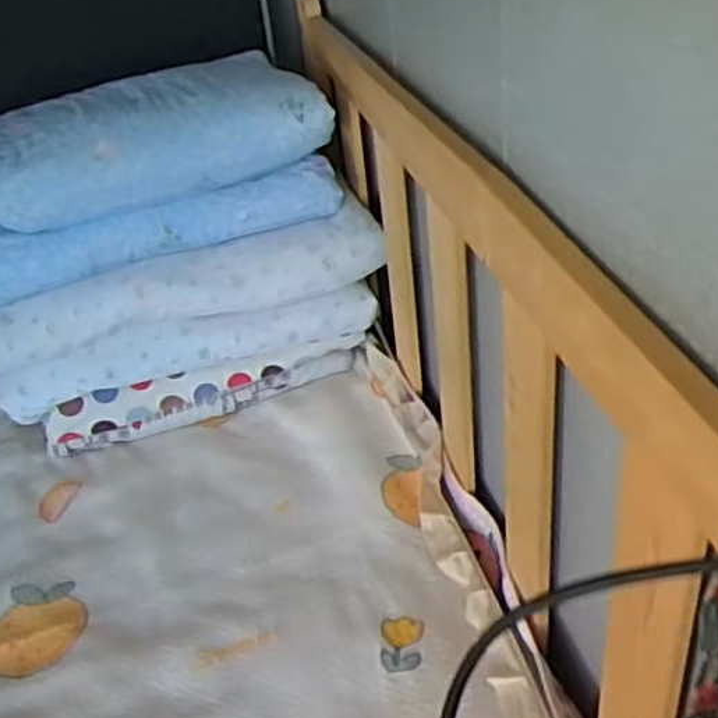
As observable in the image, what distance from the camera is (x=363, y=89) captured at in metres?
1.22

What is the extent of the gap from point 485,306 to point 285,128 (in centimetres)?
48.4

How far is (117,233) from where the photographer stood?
1.35 meters

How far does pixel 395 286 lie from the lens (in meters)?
1.39

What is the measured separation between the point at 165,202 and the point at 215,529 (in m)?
0.51

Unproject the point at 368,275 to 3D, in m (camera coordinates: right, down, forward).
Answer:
(0.017, -0.142, 1.464)

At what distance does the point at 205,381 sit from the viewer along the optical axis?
1489mm

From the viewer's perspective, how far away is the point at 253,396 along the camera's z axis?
4.931 ft

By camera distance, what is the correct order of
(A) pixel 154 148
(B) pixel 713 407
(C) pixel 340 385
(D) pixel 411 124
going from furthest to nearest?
(C) pixel 340 385, (A) pixel 154 148, (D) pixel 411 124, (B) pixel 713 407

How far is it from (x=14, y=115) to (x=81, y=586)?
84.4cm

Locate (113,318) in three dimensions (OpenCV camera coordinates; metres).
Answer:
(-0.398, -0.066, 1.395)

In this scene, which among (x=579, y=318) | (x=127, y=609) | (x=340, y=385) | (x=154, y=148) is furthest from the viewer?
(x=340, y=385)

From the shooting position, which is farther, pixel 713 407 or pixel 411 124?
pixel 411 124

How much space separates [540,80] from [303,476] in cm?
77.7

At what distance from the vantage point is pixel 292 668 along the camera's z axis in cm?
109.3

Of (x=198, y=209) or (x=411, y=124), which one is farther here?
(x=198, y=209)

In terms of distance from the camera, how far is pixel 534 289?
2.530 feet

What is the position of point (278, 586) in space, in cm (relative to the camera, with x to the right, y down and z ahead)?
(-11.2, 31.5, 120.5)

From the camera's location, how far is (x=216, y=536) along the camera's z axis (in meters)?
1.29

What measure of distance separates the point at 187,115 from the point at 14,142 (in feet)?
0.87

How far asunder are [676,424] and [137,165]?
100.8 centimetres

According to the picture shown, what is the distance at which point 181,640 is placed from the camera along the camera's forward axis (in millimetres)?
1132

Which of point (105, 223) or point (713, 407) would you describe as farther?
point (105, 223)
